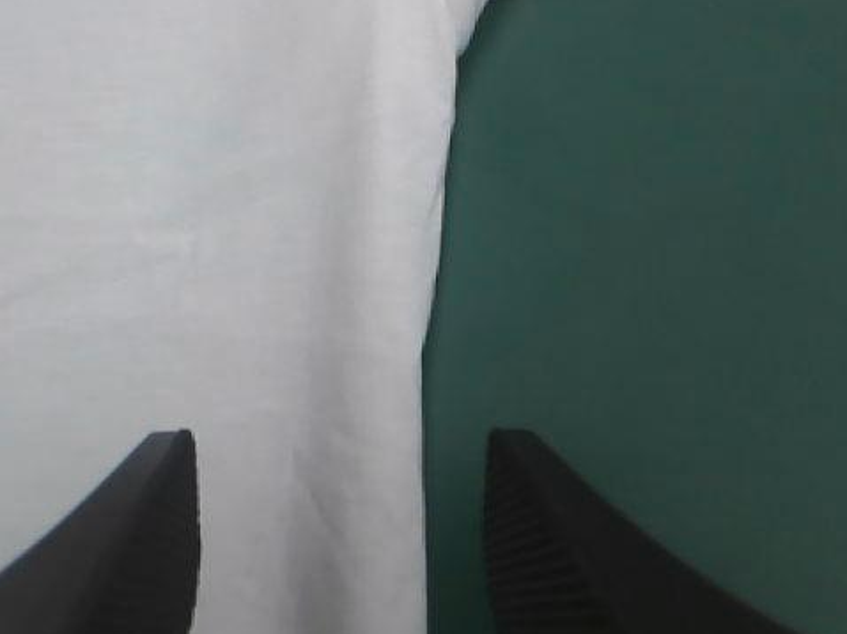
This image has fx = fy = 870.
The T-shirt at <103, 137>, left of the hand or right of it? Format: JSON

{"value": "left"}

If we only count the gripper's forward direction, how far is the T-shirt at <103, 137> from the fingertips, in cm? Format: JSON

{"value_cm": 13.2}

